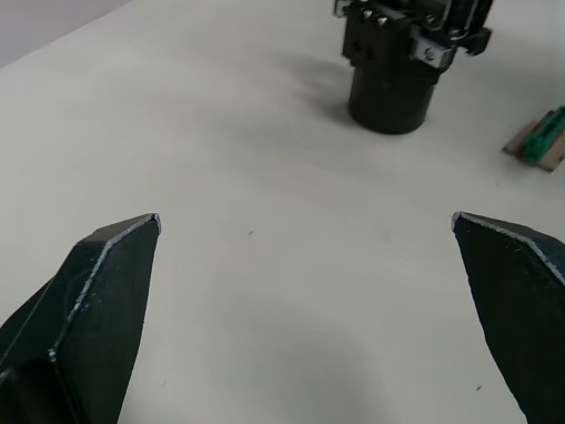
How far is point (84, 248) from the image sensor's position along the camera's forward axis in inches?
2.87

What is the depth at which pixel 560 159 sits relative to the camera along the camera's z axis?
24.4 centimetres

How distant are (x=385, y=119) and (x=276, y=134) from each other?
0.064 meters

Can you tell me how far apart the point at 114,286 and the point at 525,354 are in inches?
2.81

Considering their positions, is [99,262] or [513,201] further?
[513,201]

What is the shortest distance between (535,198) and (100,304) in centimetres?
22.4

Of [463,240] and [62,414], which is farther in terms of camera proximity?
[463,240]

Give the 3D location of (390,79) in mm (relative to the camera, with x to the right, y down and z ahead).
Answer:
(58, -72, 234)

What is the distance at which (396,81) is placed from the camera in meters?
0.234

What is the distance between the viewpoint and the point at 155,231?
9.8cm

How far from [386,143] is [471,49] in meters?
0.065

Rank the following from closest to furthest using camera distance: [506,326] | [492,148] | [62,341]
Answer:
[62,341]
[506,326]
[492,148]

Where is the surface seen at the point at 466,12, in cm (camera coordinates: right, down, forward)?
(8.6, -9.4, 20.1)

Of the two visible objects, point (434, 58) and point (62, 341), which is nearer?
point (62, 341)

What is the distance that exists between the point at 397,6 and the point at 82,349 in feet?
0.763

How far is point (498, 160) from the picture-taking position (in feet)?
0.802

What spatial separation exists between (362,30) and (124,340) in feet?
0.684

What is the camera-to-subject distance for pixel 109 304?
7.1cm

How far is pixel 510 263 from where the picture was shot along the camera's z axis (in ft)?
0.262

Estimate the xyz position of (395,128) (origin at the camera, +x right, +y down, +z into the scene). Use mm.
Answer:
(66, -50, 255)

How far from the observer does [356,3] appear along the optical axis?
0.232 m

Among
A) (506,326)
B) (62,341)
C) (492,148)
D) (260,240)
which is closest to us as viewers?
(62,341)

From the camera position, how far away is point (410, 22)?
215 millimetres
